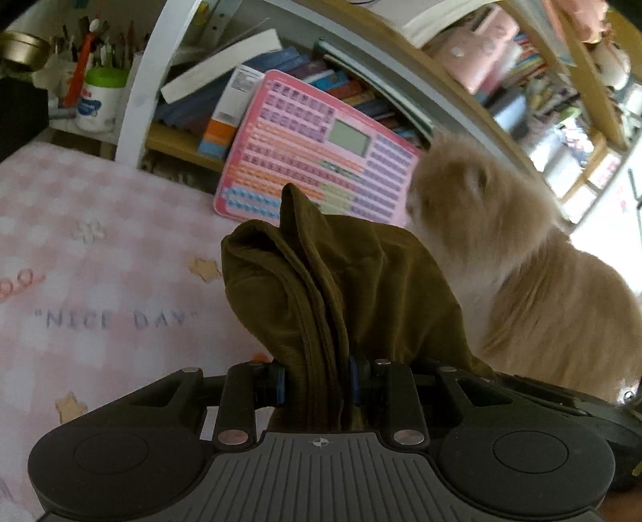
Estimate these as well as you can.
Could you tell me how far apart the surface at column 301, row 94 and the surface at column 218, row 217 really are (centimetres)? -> 20.8 centimetres
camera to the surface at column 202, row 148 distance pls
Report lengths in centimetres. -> 38.7 centimetres
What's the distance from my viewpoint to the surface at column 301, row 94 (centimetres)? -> 36.7 centimetres
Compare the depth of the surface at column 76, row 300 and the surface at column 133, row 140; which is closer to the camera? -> The surface at column 76, row 300
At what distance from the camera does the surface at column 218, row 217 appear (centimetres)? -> 38.2 centimetres
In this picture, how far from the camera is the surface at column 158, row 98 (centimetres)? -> 30.5 centimetres
